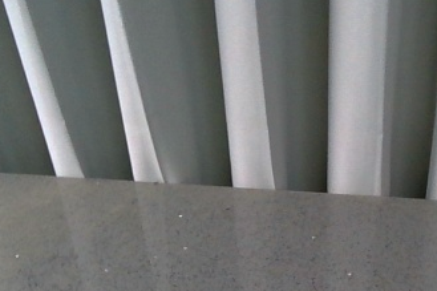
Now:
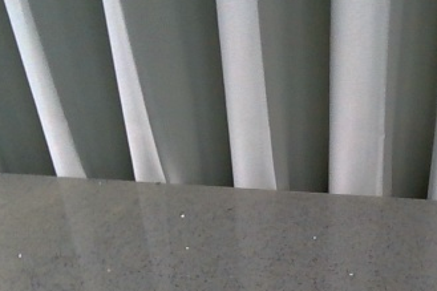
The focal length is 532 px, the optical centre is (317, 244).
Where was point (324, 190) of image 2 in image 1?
[323, 190]
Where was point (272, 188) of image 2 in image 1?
[271, 187]
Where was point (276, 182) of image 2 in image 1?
[275, 182]
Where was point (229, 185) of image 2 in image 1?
[227, 185]
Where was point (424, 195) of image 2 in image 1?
[422, 195]
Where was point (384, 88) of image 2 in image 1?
[382, 87]
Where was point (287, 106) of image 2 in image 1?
[285, 106]
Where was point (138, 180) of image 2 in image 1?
[137, 179]
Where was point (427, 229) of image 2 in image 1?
[425, 228]
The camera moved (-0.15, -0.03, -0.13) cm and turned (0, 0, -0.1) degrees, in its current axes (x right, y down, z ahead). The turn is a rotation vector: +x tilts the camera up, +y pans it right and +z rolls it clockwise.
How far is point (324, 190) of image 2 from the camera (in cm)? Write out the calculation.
Same point in image 1: (323, 190)
Lens distortion: small
With the camera's turn undone = (323, 190) rotated by (0, 0, 0.1) degrees = (323, 190)
Disparity in x = 323 − 324 = -1 px, too small to triangulate
Estimated depth ≈ 73.3 cm
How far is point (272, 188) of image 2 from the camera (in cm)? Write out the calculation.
Same point in image 1: (271, 187)
Lens distortion: small
With the camera's turn undone = (271, 187) rotated by (0, 0, 0.1) degrees = (271, 187)
Disparity in x = 271 − 272 = -1 px, too small to triangulate
Estimated depth ≈ 70.7 cm
